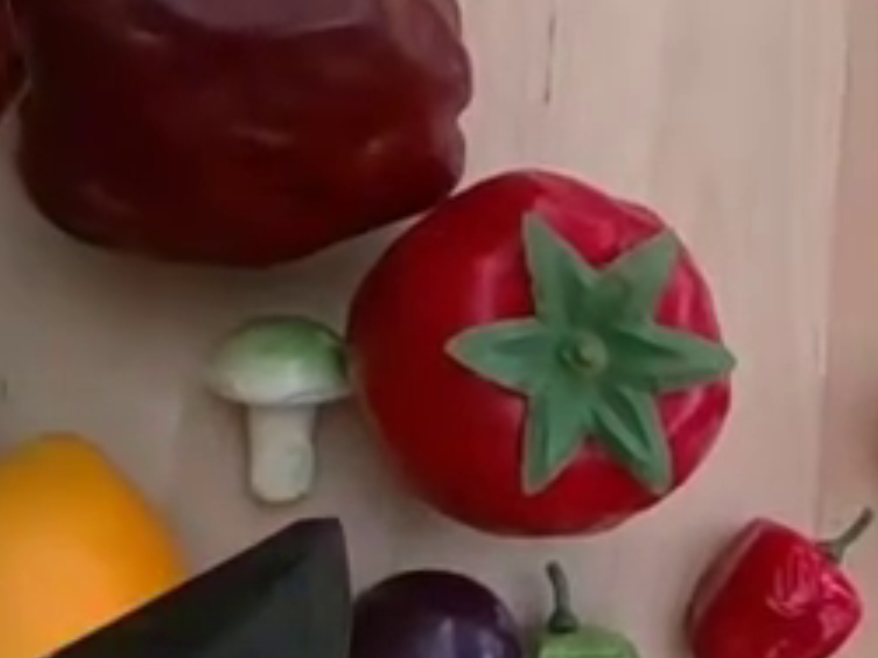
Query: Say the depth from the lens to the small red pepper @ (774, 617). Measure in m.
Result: 0.231 m.
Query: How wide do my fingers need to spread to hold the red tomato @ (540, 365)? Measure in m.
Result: 0.063 m.
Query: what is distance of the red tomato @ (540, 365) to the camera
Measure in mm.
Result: 187 mm.
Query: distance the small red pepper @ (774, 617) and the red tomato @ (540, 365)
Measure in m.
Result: 0.081 m.
